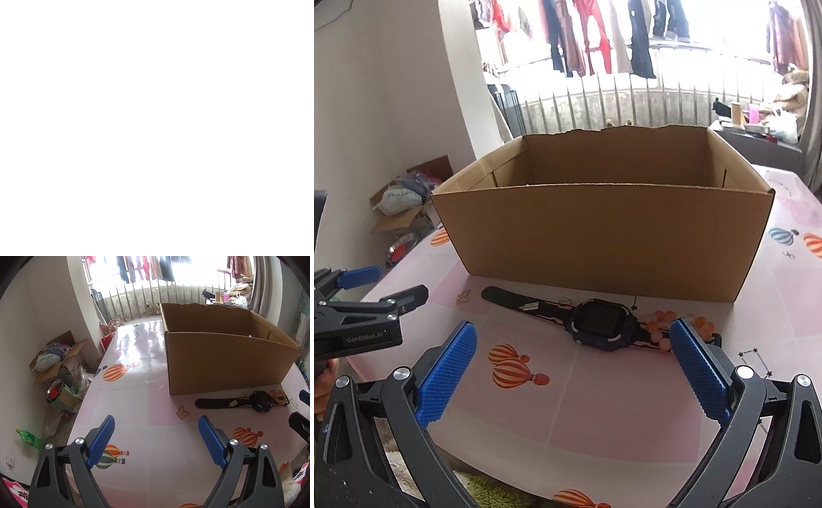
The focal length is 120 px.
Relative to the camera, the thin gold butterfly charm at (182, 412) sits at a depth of one hundred sixty-seven millimetres.
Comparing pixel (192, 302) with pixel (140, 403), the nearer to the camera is pixel (140, 403).
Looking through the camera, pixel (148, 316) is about one thousand eight hundred thirty-three millimetres away.
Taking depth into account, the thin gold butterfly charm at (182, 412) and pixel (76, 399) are seven hundred ninety-one millimetres apart.
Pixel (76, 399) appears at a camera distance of six hundred ninety-five millimetres.
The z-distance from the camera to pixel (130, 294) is one thousand five hundred fifteen millimetres.
